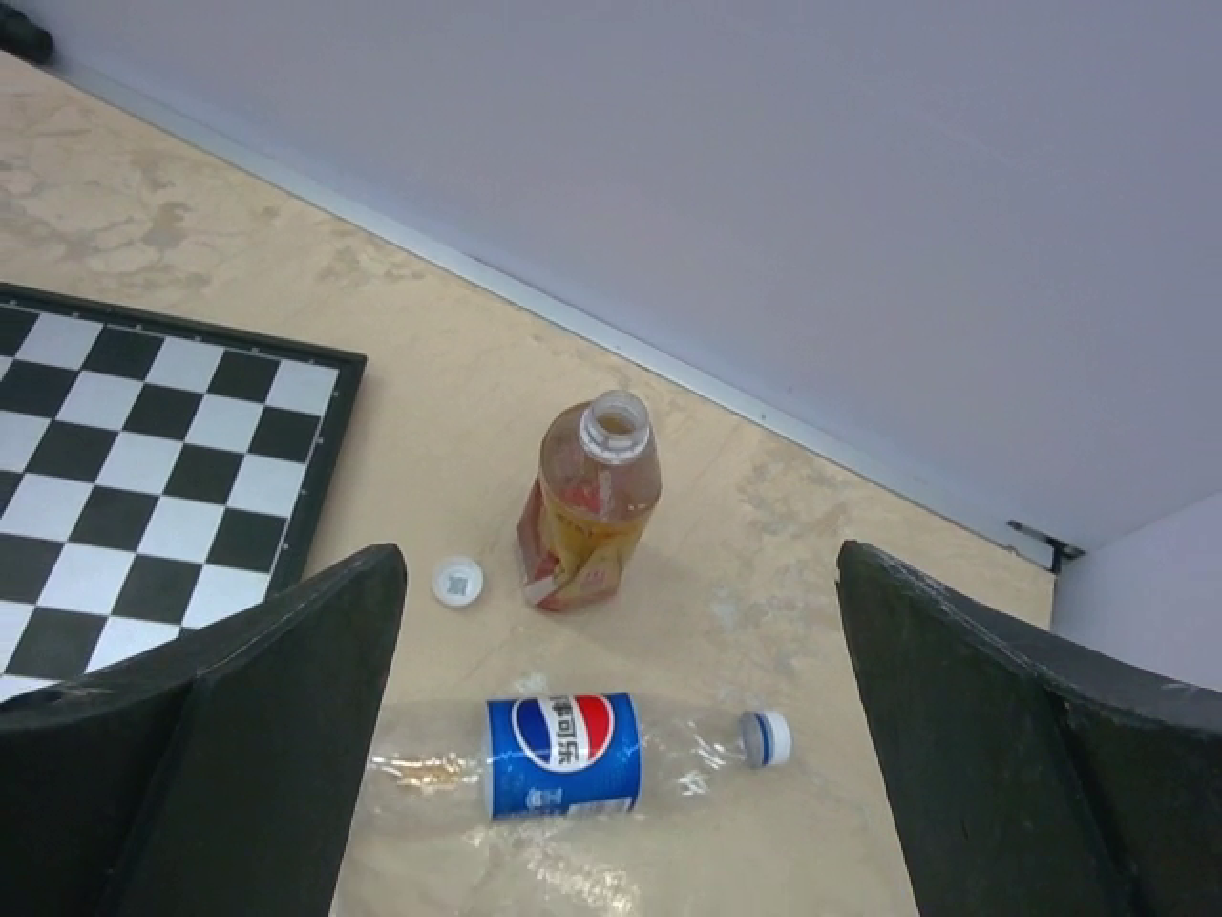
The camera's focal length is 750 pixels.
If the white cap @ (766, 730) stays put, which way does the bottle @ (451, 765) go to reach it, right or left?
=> right
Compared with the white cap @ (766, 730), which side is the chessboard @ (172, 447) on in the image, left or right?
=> left
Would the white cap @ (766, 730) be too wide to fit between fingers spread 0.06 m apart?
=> nope
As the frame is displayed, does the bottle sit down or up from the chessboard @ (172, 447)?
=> down
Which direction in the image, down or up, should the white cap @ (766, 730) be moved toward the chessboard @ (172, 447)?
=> up
